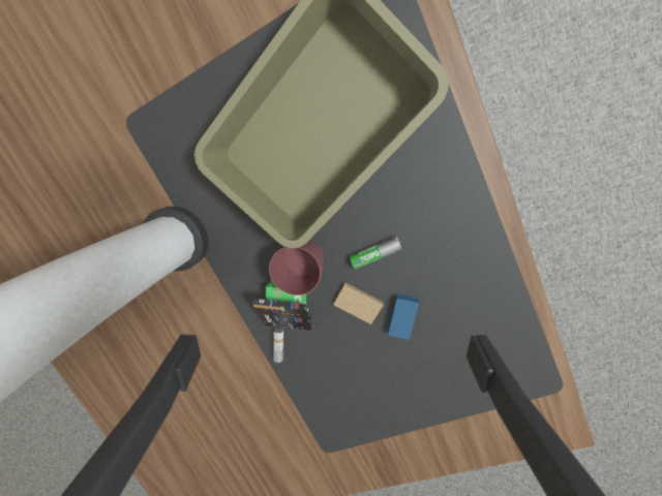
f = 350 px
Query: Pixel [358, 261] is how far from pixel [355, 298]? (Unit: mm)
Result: 56mm.
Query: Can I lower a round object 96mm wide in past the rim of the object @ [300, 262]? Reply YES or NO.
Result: NO.
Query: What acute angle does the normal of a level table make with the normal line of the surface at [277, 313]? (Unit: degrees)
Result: 40 degrees.
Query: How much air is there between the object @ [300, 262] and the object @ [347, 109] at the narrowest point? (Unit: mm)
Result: 5mm.
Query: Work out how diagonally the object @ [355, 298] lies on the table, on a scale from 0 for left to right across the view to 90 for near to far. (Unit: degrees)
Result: 26 degrees.
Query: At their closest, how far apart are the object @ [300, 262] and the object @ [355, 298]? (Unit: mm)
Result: 38mm.
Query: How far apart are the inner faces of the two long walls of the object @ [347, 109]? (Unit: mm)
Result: 140mm.
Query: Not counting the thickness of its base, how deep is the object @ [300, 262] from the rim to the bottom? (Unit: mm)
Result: 49mm.
